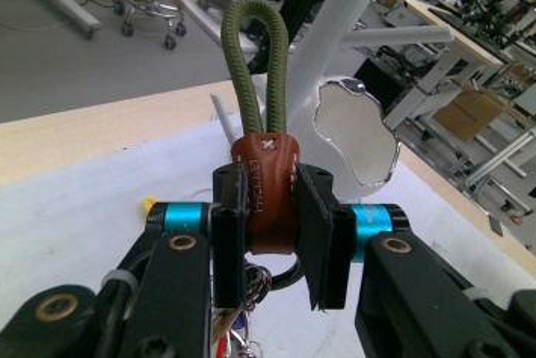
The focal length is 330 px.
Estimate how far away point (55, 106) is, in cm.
114.9
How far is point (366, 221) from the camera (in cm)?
7.9
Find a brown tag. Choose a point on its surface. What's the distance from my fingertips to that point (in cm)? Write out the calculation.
Where the fingertips would meet: at (268, 195), depth ≈ 11.2 cm
Brown tag: at (266, 150), depth ≈ 10.8 cm
Ahead = object depth − fingertip depth = 10.8 − 11.2 = -0.4 cm
Right of the fingertips ≈ -0.1 cm
Down from the fingertips ≈ -1.5 cm
Total distance = √(ahead² + right² + down²) = √((-0.4)² + (-0.1)² + (-1.5)²) = 1.6 cm
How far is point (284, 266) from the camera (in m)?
0.295
